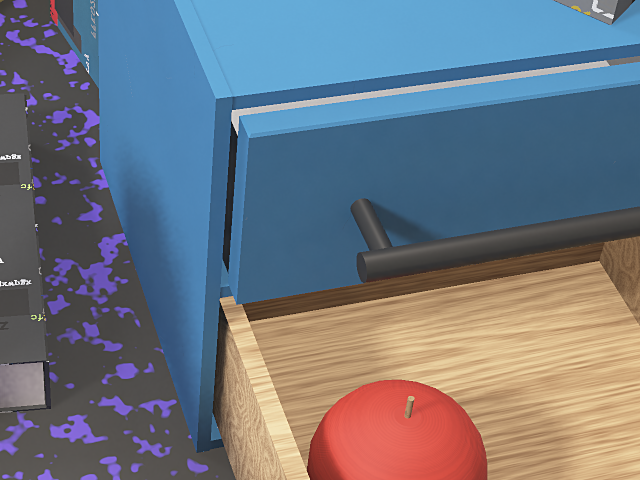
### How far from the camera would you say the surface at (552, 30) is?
about 56.5 centimetres

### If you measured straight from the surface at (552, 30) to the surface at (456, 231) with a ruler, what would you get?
about 8.3 centimetres

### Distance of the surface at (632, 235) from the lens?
about 56.3 centimetres

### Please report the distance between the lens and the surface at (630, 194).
about 60.2 centimetres

